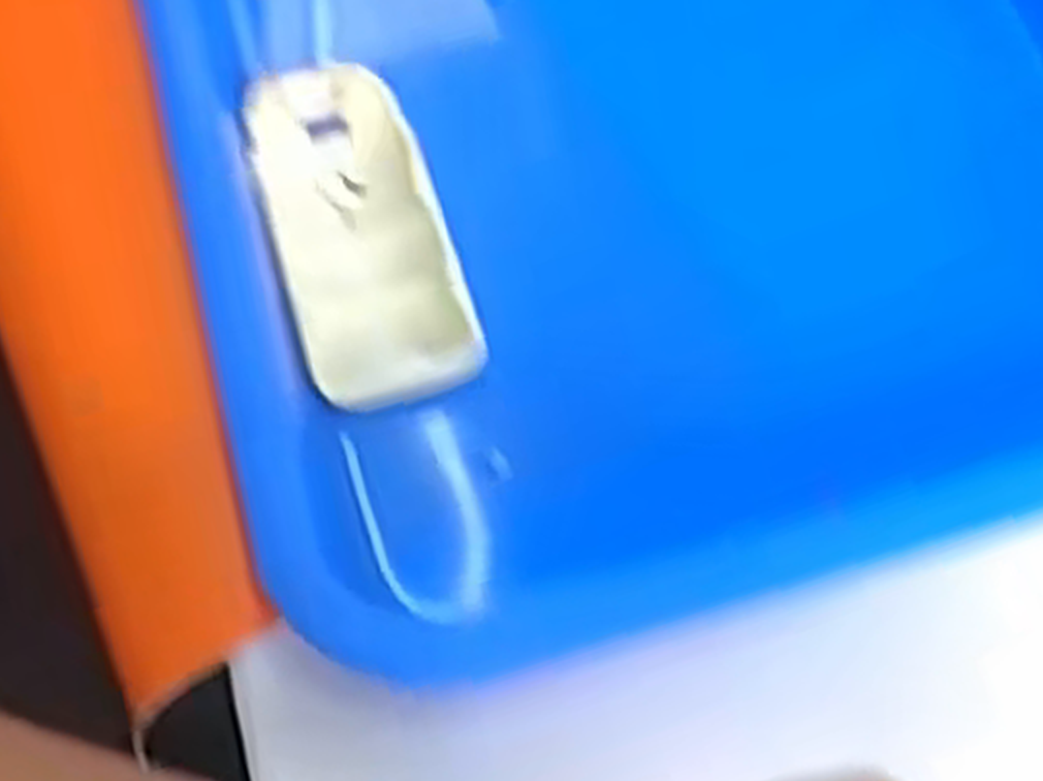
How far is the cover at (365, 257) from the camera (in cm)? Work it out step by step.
Edges: (305, 68), (411, 403)
Actual size ≈ 10.1 cm
Apparent size = √((411 - 305)² + (403 - 68)²) = 351 px
Focal length ≈ 1490 px
Depth = focal length · actual size / apparent size = 1490 · 10.1 / 351 = 42.9 cm
